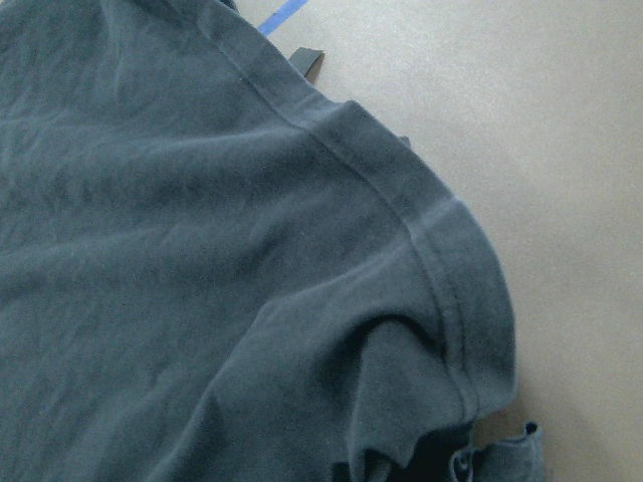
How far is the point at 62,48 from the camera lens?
315 millimetres

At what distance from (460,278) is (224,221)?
0.114 meters

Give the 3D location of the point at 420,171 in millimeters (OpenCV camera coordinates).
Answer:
(40, -28, 189)

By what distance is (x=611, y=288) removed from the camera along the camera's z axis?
17.3 cm

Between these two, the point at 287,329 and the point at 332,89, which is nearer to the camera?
the point at 287,329

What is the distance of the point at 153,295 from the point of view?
232 millimetres

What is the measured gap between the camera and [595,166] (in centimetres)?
18.6

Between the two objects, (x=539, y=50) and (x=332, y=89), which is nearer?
(x=539, y=50)

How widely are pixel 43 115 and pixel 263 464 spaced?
25.7cm

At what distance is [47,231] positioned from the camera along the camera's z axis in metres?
0.270

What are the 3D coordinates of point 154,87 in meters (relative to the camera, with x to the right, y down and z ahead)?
(-0.096, -0.087, 0.265)

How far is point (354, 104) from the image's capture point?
199mm

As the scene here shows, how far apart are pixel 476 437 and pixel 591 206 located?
0.329 feet

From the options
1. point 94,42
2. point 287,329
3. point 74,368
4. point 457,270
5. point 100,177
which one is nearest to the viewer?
point 457,270

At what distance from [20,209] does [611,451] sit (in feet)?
1.061

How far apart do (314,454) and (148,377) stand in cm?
9.2

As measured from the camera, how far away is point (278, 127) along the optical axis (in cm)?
22.5

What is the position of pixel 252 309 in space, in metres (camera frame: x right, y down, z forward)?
(-0.032, 0.032, 0.210)

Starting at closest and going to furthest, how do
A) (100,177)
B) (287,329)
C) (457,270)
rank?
(457,270), (287,329), (100,177)

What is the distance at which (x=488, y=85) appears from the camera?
21.1 cm

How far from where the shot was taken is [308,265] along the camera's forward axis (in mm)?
203

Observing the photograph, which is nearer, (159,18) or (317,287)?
(317,287)

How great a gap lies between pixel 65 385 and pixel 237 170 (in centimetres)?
14.4
